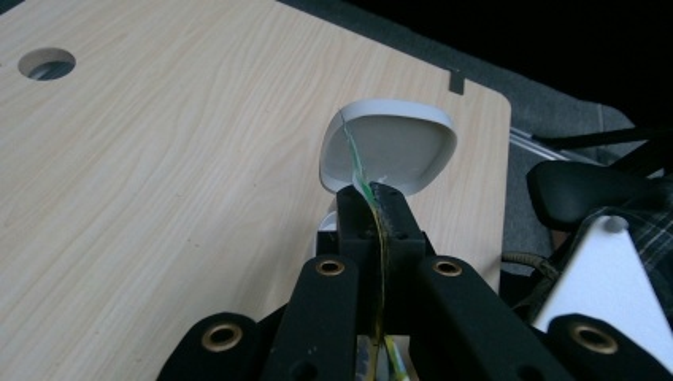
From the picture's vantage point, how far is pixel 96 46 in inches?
15.00

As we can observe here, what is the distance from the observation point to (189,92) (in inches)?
14.79

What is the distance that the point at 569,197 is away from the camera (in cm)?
37.7

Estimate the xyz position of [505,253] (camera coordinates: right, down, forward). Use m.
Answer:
(0.178, 0.066, 0.357)

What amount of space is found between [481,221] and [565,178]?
117 millimetres

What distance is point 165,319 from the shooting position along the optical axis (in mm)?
262

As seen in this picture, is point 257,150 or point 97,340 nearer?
point 97,340

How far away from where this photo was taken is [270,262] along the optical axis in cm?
30.0

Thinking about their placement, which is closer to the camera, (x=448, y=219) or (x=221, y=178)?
(x=221, y=178)

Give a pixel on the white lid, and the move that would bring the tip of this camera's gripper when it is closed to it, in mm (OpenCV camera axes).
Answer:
(397, 151), offset (26, -29, 92)

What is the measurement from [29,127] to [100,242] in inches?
5.57

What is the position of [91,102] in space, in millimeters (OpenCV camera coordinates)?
(-246, -88, 344)

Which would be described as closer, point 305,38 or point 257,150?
point 257,150

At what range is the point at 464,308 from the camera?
6.0cm

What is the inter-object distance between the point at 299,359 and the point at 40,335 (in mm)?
289

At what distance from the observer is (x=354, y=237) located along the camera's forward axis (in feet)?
0.289

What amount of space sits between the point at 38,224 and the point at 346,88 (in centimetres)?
33.5

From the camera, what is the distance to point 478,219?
1.220 feet
